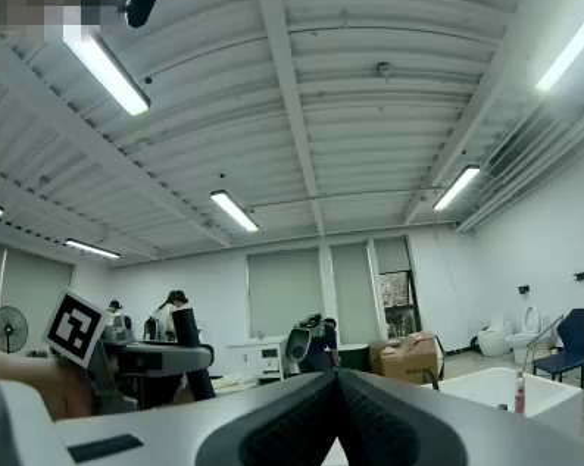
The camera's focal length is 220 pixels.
What's the camera's distance to pixel x=243, y=166? Approx. 2.65 m.
delta depth pixel x=261, y=338 vs pixel x=400, y=187? Approx. 0.87 m.
So how far away from us is pixel x=549, y=265 in this picture? Approx. 1.79 m.
